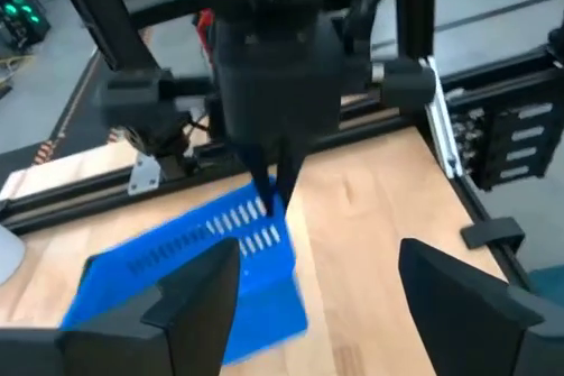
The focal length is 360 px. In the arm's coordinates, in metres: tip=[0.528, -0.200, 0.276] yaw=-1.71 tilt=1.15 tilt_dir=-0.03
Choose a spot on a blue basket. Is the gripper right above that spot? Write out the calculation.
Blue basket: pixel (238, 218)
Going straight down, the gripper lands: below the picture
Error right in the picture ≈ -0.074 m
Error up in the picture ≈ 0.114 m
Picture right, in the arm's axes = (cos(yaw), sin(yaw)) = (cos(-1.71), sin(-1.71)) = (-0.139, -0.990)
Picture up, in the arm's axes = (-sin(yaw), cos(yaw)) = (0.990, -0.139)
Move = error right × picture right + error up × picture up = -0.074 × (-0.139, -0.990) + 0.114 × (0.990, -0.139) = (0.123, 0.057) m
Target = tip + move = (0.528, -0.200) + (0.123, 0.057) = (0.651, -0.143) m
Distance to move = √(0.123² + 0.057²) = 0.136 m
Lined up (within 0.02 m)? 0.136 ≥ 0.02, so no
